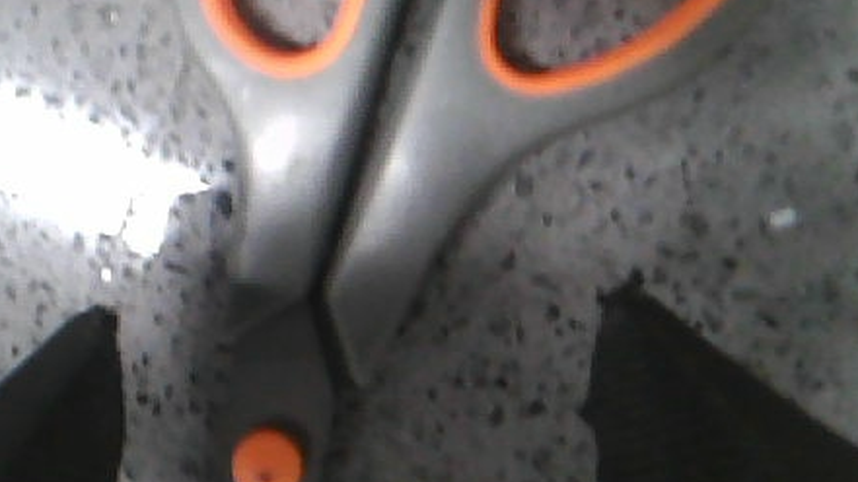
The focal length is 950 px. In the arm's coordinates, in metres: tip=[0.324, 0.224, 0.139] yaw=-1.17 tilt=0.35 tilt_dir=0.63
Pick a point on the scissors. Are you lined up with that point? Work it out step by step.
Scissors: at (347, 212)
Where the gripper would land: (375, 339)
Gap right in the picture ≈ -0.003 m
Gap up in the picture ≈ 0.018 m
Picture right, in the arm's axes = (cos(yaw), sin(yaw)) = (cos(-1.17), sin(-1.17)) = (0.390, -0.921)
Picture up, in the arm's axes = (-sin(yaw), cos(yaw)) = (0.921, 0.390)
Move = gap right · picture right + gap up · picture up = -0.003 · (0.390, -0.921) + 0.018 · (0.921, 0.390) = (0.015, 0.010) m
Target = tip + move = (0.324, 0.224) + (0.015, 0.010) = (0.339, 0.234) m
Length of the move = √(0.015² + 0.010²) = 0.018 m
Lined up (within 0.02 m)? 0.018 < 0.02, so yes
